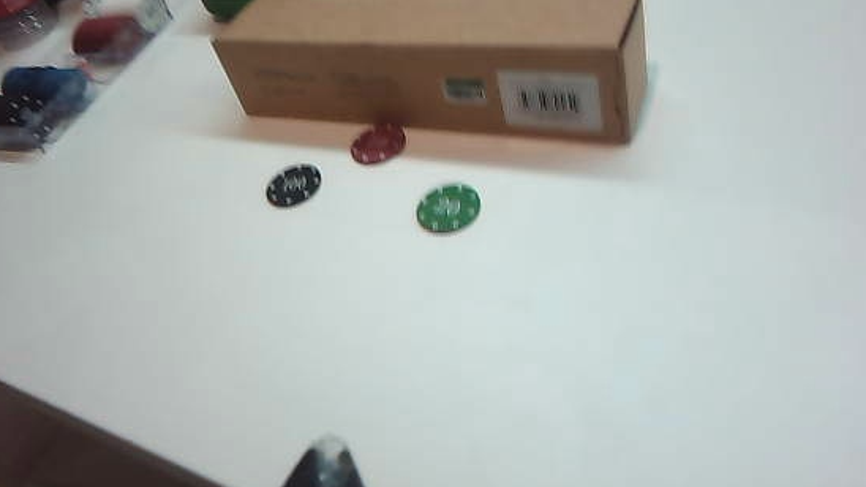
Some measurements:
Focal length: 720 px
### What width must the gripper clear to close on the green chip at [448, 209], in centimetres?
3.9 cm.

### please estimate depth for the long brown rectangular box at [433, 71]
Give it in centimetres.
44.9 cm.

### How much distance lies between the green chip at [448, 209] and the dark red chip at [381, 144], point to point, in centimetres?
8.5 cm.

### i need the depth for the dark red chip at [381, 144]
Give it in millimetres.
486 mm.

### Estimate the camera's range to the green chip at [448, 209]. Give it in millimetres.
424 mm.

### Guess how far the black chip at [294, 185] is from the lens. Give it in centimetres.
48.0 cm.

